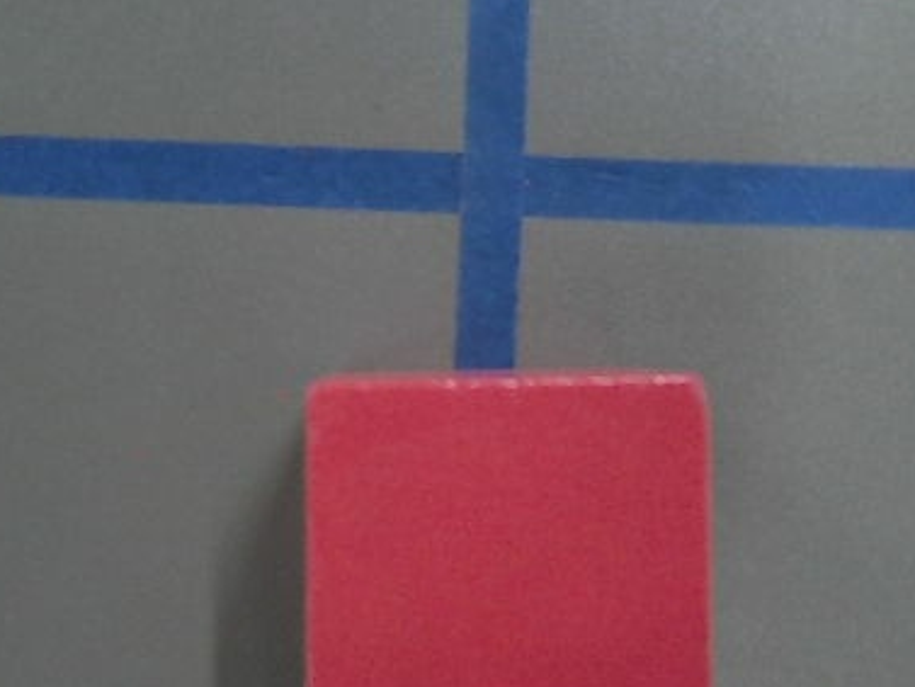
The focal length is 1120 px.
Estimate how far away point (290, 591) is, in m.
0.186
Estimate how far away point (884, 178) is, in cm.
18.1
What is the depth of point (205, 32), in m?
0.184
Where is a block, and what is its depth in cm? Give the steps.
Position in the image: (508, 525)
Edge pixels: (309, 586), (709, 586)
Apparent span = 709 - 309 = 400 px
True span: about 4.9 cm
Depth = focal length * true span / apparent span = 1120 * 4.9 / 400 = 13.7 cm
